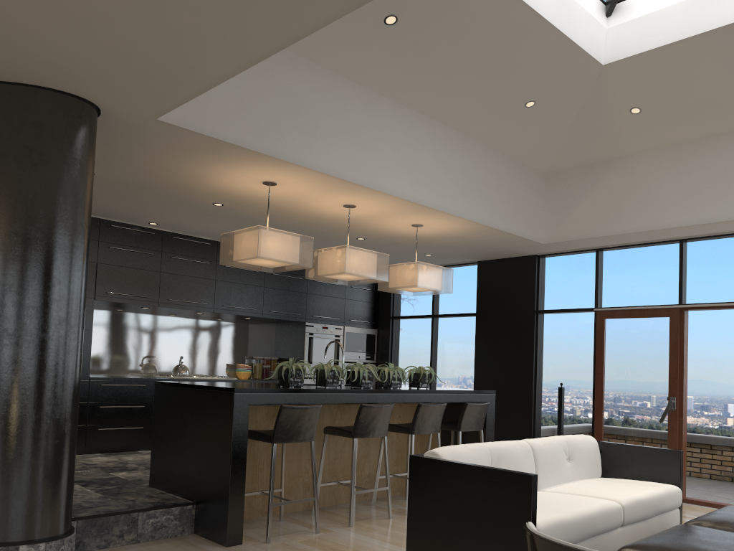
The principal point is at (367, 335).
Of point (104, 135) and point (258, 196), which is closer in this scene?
point (104, 135)

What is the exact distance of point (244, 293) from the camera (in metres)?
8.03

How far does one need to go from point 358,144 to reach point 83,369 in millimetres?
3769

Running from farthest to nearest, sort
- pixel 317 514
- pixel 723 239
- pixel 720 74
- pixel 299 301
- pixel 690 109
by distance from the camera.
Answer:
pixel 299 301, pixel 723 239, pixel 690 109, pixel 720 74, pixel 317 514

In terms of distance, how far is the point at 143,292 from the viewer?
23.3 ft

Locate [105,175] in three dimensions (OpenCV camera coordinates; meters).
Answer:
(-2.15, -1.32, 5.20)

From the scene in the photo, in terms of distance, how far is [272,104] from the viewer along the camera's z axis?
4.57 metres

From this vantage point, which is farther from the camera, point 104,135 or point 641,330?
point 641,330

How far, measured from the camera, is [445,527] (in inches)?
136

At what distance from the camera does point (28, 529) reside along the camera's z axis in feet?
11.3

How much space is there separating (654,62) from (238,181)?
3.60 m

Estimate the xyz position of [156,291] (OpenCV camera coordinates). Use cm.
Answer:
(-240, -51, 720)

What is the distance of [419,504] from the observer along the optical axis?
360 cm

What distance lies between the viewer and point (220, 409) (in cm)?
442

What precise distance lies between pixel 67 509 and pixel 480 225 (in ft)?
14.9

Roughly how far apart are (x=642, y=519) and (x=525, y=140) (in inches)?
158

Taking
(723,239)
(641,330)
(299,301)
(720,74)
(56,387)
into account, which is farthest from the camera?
(299,301)

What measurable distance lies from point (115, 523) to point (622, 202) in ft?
18.3

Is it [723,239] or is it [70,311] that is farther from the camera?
[723,239]

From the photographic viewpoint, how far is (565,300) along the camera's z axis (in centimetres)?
763

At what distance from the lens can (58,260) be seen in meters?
3.57

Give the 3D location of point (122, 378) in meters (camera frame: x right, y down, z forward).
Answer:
(-2.67, 0.46, 6.92)

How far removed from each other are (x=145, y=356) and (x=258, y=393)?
392 cm
